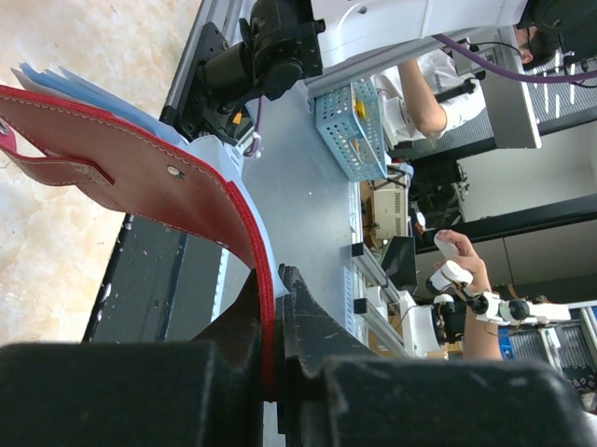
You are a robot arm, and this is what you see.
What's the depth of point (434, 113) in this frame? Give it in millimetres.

1212 mm.

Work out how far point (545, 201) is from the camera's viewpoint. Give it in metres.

4.160 m.

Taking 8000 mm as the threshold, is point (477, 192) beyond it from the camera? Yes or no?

No.

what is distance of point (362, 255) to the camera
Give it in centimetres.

82.0 cm.

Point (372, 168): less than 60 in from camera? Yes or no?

Yes.

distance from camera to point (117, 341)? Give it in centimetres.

28.5 cm.

